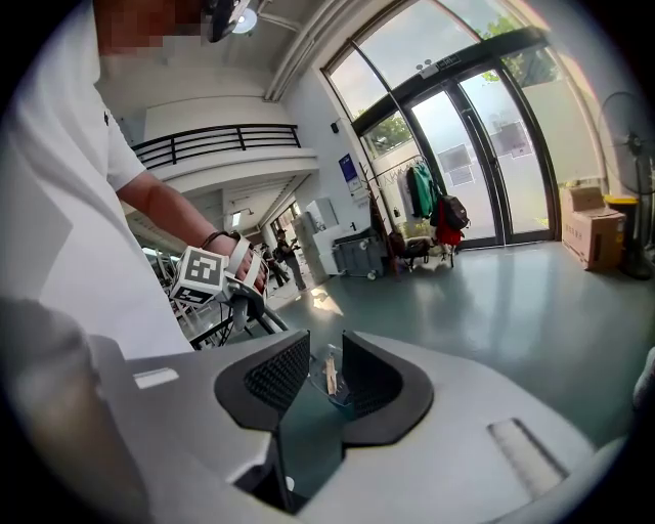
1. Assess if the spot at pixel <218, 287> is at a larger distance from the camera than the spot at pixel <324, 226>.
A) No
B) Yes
A
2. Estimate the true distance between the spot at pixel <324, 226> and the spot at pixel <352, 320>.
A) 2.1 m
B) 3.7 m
A
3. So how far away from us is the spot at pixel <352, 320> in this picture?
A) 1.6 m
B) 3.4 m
A
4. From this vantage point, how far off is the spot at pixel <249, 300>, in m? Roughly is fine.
0.3 m
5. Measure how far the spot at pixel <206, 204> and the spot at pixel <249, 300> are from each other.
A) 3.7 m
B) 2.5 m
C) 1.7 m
A
